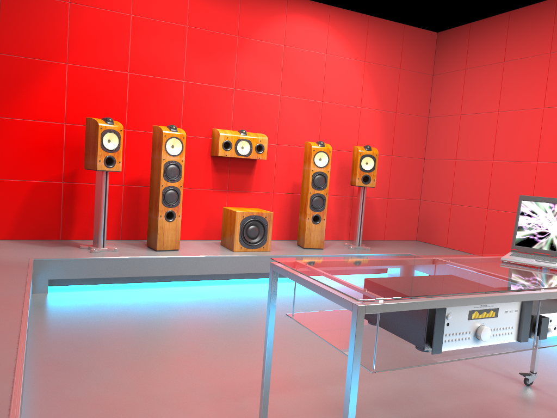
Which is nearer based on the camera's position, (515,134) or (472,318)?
(472,318)

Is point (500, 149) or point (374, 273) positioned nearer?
point (374, 273)

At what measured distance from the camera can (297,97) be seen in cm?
502

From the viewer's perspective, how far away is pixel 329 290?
140 centimetres

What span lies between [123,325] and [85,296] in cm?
70

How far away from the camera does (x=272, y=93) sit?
4.90 m

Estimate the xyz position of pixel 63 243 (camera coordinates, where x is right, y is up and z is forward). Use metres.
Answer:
(-1.80, -0.29, 4.04)

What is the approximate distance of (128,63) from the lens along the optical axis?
4264 millimetres

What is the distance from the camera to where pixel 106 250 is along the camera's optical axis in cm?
386

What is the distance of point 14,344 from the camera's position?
6.22 ft

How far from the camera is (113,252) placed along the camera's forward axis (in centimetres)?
381

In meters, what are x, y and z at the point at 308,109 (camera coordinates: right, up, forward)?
(0.32, 1.05, 5.09)

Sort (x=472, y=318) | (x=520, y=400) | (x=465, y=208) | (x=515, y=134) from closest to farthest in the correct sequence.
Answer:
(x=472, y=318) → (x=520, y=400) → (x=515, y=134) → (x=465, y=208)

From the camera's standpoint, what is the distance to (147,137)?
440 cm

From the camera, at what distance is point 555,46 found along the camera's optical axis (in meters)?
4.40

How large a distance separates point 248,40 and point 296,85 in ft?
2.18

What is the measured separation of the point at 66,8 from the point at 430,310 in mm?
3907

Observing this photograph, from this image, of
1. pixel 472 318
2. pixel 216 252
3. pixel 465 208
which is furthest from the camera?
pixel 465 208

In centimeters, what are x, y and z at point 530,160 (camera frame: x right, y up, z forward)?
(240, 46, 459)

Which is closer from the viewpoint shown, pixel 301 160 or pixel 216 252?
pixel 216 252

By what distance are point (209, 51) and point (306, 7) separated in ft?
3.85

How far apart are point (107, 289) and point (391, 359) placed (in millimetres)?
2781

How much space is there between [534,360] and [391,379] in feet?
2.43
